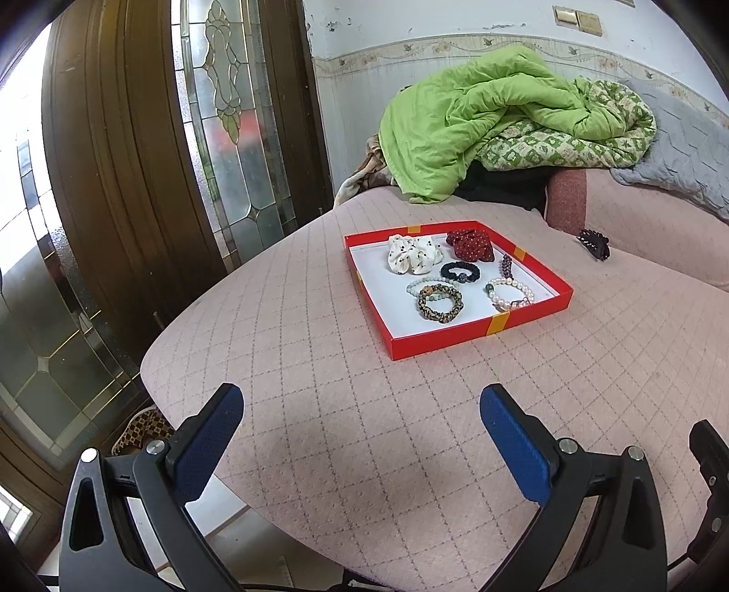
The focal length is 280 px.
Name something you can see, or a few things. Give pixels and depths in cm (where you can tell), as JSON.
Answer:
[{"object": "red tray", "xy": [460, 334], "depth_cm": 27.5}, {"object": "patterned bracelet", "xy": [439, 302]}, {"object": "white scrunchie", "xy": [412, 254], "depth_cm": 37.3}, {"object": "wooden door", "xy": [114, 159]}, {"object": "pearl bracelet", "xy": [510, 293]}, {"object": "black hair tie", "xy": [460, 272]}]

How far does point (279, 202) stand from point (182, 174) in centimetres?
40.5

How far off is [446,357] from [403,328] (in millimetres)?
61

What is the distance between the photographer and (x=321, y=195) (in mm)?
1115

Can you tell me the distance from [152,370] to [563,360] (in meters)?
0.537

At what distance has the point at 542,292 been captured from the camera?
1.116 feet

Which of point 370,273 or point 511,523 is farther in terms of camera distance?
point 370,273

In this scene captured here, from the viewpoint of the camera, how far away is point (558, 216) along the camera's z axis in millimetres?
556

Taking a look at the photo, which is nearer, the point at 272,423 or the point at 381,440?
the point at 381,440

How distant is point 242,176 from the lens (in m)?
0.798

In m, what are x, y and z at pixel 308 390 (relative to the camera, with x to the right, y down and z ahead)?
(-0.051, 0.081, 0.255)

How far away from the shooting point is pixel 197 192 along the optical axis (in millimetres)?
666

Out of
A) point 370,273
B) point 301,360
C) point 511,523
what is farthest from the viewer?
point 370,273

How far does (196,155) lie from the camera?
630mm

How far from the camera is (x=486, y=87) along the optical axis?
0.510 metres

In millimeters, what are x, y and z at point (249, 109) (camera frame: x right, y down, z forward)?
(-375, -655, 713)

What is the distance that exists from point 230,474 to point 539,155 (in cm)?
81.6

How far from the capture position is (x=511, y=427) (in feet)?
0.255
